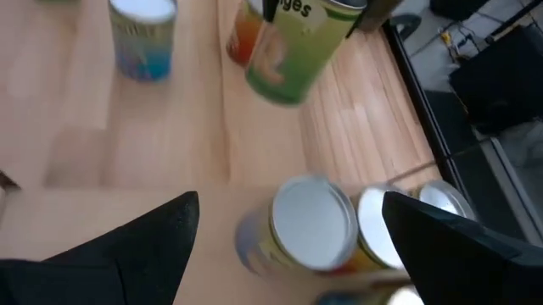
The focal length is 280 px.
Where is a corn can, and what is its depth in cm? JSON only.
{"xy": [142, 18], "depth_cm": 26.9}
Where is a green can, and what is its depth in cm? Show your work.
Location: (302, 37)
Edge pixels: (272, 21), (329, 57)
Size in the image = sqrt((329 - 272)^2 + (57 - 21)^2) = 67 px
True size: about 5.4 cm
Depth = focal length * true size / size in the image = 280 * 5.4 / 67 = 22.6 cm
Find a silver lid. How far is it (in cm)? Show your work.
Location: (314, 215)
Edge pixels: (280, 188), (349, 256)
Size in the image = sqrt((349 - 280)^2 + (256 - 188)^2) = 97 px
True size: about 6.9 cm
Depth = focal length * true size / size in the image = 280 * 6.9 / 97 = 19.9 cm
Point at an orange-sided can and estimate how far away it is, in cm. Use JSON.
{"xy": [249, 18], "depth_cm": 35.3}
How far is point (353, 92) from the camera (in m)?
0.495
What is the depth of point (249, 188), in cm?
29.3
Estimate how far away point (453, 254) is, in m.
0.072
